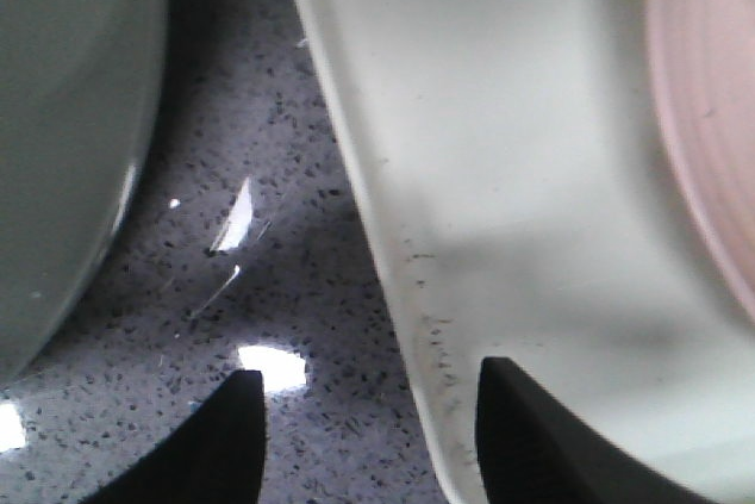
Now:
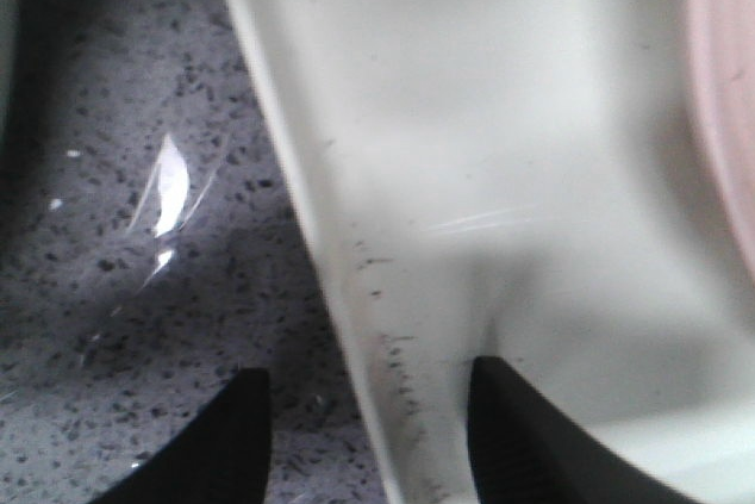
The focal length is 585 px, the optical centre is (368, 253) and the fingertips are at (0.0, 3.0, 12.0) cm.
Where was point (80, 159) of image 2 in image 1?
[195, 169]
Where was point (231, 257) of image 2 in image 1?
[306, 250]
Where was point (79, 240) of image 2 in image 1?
[190, 231]
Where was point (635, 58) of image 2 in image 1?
[627, 100]
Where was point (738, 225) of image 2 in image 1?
[705, 232]
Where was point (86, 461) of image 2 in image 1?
[183, 412]
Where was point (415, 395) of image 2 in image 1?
[452, 370]
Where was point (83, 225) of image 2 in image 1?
[194, 220]
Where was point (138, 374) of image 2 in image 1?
[229, 341]
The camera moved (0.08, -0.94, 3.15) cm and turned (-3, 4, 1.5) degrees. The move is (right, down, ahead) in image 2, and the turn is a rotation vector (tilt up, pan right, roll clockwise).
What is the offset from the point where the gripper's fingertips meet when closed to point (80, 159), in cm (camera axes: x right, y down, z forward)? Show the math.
Match in image 1: (195, 169)
Lens distortion: small
Without the rotation = (195, 169) rotated by (3, -4, -1.5) degrees = (145, 140)
Disparity in x = 145 - 80 = 65 px
Pixels from centre = 145 - 368 = -223 px
Depth = (focal length * move right - pixels from centre * move ahead) / disparity = (585 * 0.08 - (-223) * 3.15) / 65 = (46.8 - (-702.45)) / 65 = 749.25 / 65 = 11.5 cm
Right of the camera = (x - centre x) * depth / focal length = (80 - 368) * 11.5 / 585 = -5.7 cm
Down from the camera = (y - centre y) * depth / focal length = (159 - 253) * 11.5 / 585 = -1.8 cm
Offset = (right, down, depth) - fingertips = (-5.7, -1.8, 11.5) - (0.0, 3.0, 12.0) = (-5.7, -4.8, -0.5) cm
If I closed now, would that point be between the fingertips? no
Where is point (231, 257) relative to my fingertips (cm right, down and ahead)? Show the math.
Match in image 1: (306, 250)
Lens distortion: small
Without the rotation = (306, 250) rotated by (3, -4, -1.5) degrees = (264, 221)
Disparity in y = 221 - 257 = -36 px
Pixels from centre = 221 - 253 = -32 px
Depth = (focal length * move down - pixels from centre * move ahead) / disparity = (585 * (-0.94) - (-32) * 3.15) / (-36) = (-549.9 - (-100.8)) / (-36) = -449.1 / (-36) = 12.5 cm
Right of the camera = (x - centre x) * depth / focal length = (231 - 368) * 12.5 / 585 = -2.9 cm
Down from the camera = (y - centre y) * depth / focal length = (257 - 253) * 12.5 / 585 = 0.1 cm
Offset = (right, down, depth) - fingertips = (-2.9, 0.1, 12.5) - (0.0, 3.0, 12.0) = (-2.9, -2.9, 0.5) cm
If I closed now, would that point be between the fingertips? no
